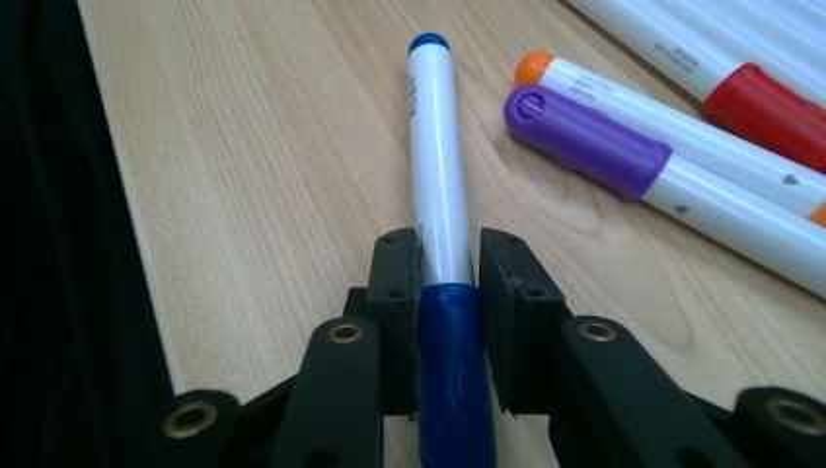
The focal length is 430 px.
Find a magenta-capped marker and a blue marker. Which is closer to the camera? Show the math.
Magenta-capped marker: at (589, 143), depth ~ 11.8 cm
Blue marker: at (456, 443), depth ~ 7.6 cm
Comparison: 7.6 < 11.8
Answer: blue marker
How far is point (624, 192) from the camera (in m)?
0.12
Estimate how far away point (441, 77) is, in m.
0.12
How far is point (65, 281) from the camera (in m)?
0.18
